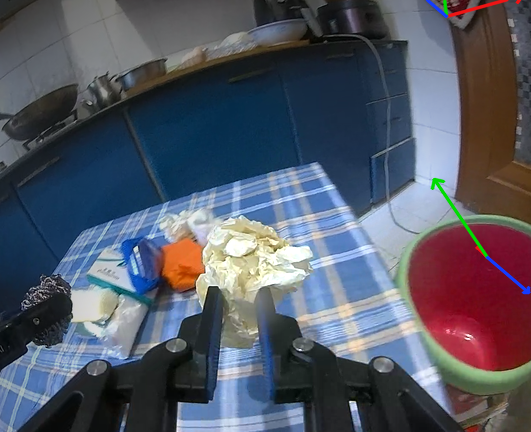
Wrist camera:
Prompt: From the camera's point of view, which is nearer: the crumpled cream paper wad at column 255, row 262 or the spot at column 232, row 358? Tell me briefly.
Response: The crumpled cream paper wad at column 255, row 262.

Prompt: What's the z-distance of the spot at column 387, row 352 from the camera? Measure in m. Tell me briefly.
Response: I'd say 0.171 m.

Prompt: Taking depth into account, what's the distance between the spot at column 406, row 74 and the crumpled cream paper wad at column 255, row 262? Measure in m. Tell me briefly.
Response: Estimated: 1.373 m.

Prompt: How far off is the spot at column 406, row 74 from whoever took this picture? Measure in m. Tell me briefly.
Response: Looks like 1.035 m.

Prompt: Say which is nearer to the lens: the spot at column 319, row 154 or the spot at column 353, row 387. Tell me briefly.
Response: Pretty sure it's the spot at column 353, row 387.

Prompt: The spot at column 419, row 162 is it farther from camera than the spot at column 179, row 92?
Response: yep

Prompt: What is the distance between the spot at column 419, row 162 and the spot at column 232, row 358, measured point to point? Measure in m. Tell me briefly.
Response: Just about 1.450 m.

